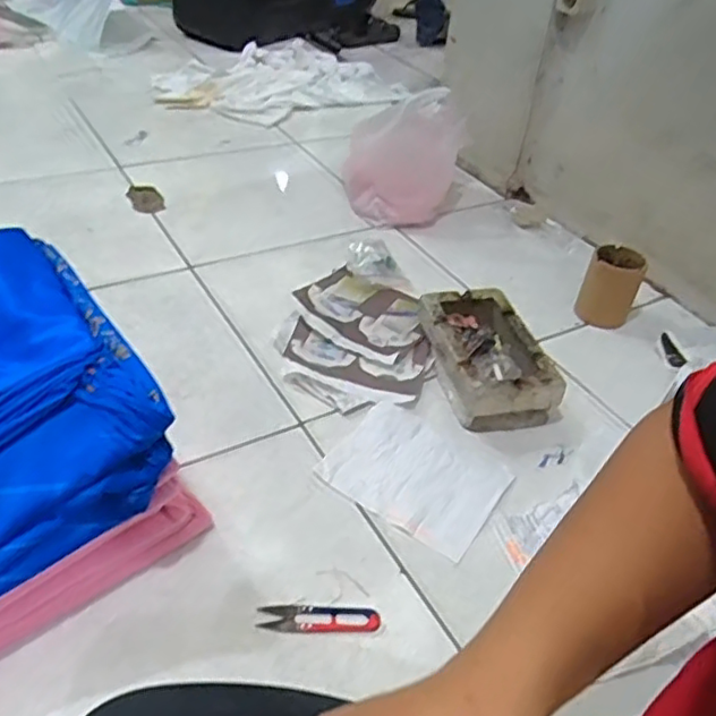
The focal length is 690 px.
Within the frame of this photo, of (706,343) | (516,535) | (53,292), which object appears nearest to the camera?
(53,292)

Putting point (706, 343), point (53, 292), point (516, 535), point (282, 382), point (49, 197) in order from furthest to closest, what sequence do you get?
1. point (49, 197)
2. point (706, 343)
3. point (282, 382)
4. point (516, 535)
5. point (53, 292)

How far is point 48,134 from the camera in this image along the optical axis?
1592mm

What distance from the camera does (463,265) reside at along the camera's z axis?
1.249 metres

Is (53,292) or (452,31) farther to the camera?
(452,31)

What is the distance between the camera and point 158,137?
5.388ft

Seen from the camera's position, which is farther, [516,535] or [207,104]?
[207,104]

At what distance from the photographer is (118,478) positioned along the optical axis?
59.7 centimetres

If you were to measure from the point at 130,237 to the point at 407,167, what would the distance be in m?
0.513

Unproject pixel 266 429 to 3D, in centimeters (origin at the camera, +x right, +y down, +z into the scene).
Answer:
(-11.9, 9.4, 90.0)

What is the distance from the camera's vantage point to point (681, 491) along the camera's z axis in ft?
1.262

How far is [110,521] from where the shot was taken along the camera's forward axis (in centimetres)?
60.9

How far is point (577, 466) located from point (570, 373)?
0.600ft

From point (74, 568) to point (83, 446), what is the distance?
16.1 centimetres

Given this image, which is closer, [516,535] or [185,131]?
[516,535]

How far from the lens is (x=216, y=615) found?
0.670m

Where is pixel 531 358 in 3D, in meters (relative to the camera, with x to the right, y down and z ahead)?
(0.235, 0.001, 0.929)

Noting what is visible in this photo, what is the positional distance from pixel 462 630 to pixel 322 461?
0.258 m

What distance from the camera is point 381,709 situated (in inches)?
12.37

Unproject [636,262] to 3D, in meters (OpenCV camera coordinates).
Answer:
(0.465, -0.160, 1.149)

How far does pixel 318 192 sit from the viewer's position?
56.35 inches

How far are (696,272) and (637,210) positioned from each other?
0.142 metres

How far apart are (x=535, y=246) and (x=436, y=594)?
0.793 m
